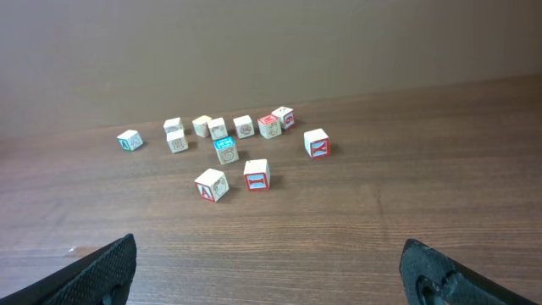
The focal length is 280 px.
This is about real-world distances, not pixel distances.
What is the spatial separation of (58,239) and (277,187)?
0.297 metres

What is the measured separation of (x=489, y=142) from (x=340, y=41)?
297 mm

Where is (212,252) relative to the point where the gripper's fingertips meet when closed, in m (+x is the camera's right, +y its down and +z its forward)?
(-0.060, 0.075, 0.203)

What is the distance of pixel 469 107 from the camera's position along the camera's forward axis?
1.490 ft

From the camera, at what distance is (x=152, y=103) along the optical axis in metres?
0.634

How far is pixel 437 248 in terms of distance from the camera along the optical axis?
256mm

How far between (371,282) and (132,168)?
0.420m

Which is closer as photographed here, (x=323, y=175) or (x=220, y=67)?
(x=323, y=175)

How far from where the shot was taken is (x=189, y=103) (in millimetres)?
626

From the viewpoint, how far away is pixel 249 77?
1.895 feet

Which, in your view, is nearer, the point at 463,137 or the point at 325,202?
the point at 325,202

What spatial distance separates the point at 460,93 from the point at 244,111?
41.9 centimetres

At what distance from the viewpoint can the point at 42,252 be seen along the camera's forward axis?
34.3cm

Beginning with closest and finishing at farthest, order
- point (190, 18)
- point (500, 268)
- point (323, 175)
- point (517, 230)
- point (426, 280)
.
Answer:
point (426, 280) → point (500, 268) → point (517, 230) → point (323, 175) → point (190, 18)

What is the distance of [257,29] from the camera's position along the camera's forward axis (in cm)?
52.3

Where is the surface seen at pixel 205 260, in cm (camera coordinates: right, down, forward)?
(-6.7, 11.6, 29.1)

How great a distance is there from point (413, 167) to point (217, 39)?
1.380 ft

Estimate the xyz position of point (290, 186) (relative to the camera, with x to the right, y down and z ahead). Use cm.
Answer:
(2.9, 4.7, 36.8)

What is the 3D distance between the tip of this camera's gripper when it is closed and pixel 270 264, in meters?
0.195

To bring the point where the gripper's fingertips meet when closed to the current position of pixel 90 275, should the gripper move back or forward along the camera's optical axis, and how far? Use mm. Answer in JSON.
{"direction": "back", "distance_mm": 24}

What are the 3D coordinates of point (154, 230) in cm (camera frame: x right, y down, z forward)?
(-14.3, 9.9, 34.3)

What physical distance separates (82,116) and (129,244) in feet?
2.362

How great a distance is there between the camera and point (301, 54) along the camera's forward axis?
0.541 metres

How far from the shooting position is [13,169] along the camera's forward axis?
567 millimetres

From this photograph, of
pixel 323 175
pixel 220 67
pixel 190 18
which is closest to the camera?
pixel 323 175

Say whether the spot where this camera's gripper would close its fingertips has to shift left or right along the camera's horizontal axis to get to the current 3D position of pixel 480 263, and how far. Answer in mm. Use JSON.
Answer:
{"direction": "right", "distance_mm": 185}

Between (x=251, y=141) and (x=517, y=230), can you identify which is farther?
(x=251, y=141)
